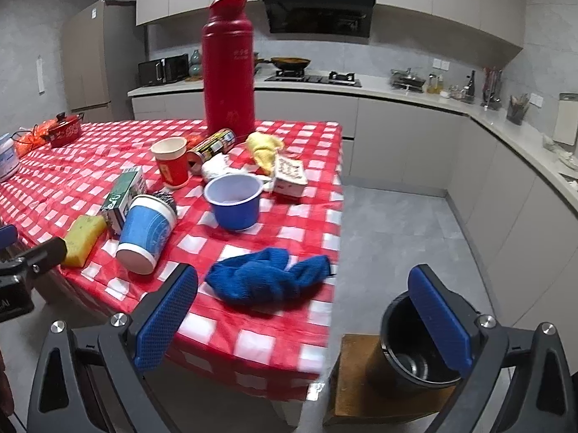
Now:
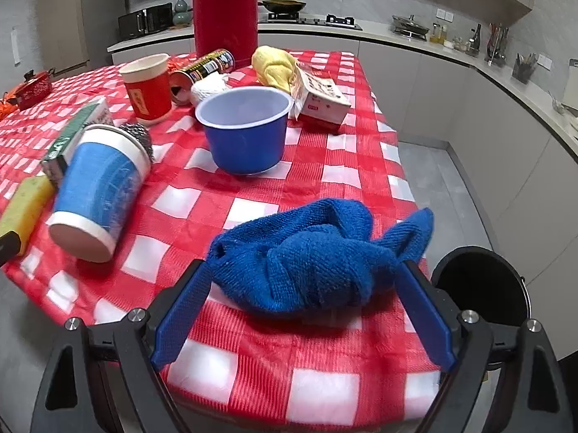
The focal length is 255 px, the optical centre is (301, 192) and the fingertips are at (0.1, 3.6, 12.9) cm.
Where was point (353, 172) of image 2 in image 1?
[300, 231]
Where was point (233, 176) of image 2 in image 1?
[227, 231]
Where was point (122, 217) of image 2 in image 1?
[160, 250]
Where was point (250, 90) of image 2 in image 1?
[238, 175]
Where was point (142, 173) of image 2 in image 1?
[172, 225]
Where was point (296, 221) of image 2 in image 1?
[254, 258]
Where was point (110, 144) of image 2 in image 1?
[154, 208]
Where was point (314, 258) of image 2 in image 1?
[252, 274]
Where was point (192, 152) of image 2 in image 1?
[202, 213]
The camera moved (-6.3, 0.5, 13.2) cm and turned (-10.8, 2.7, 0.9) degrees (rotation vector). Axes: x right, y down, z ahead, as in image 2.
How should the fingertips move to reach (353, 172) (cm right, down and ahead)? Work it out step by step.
Match in image 1: (300, 231)
Lens distortion: small
Without the rotation = (300, 231) rotated by (10.8, -2.7, -0.9) degrees = (288, 183)
Parallax in x = 288 - 353 = -65 px
Pixels from centre = 288 - 301 = -13 px
Depth = (focal length * move right - pixels from centre * move ahead) / parallax = (255 * (-6.3) - (-13) * 13.2) / (-65) = (-1606.5 - (-171.6)) / (-65) = -1434.9 / (-65) = 22.1 cm
Right of the camera = (x - centre x) * depth / focal length = (353 - 301) * 22.1 / 255 = 4.5 cm
Down from the camera = (y - centre y) * depth / focal length = (172 - 192) * 22.1 / 255 = -1.7 cm
Offset = (right, down, depth) - fingertips = (4.5, -1.7, 22.1) - (0.1, 3.6, 12.9) = (4.4, -5.3, 9.2) cm
Between the fingers? no
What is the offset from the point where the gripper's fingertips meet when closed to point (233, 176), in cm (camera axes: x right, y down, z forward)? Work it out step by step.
Match in image 1: (227, 231)
Lens distortion: too large to triangulate
Estimated depth ≈ 20.7 cm
Right of the camera = (x - centre x) * depth / focal length = (233 - 301) * 20.7 / 255 = -5.5 cm
Down from the camera = (y - centre y) * depth / focal length = (176 - 192) * 20.7 / 255 = -1.3 cm
Offset = (right, down, depth) - fingertips = (-5.5, -1.3, 20.7) - (0.1, 3.6, 12.9) = (-5.6, -4.9, 7.8) cm
Between the fingers? no
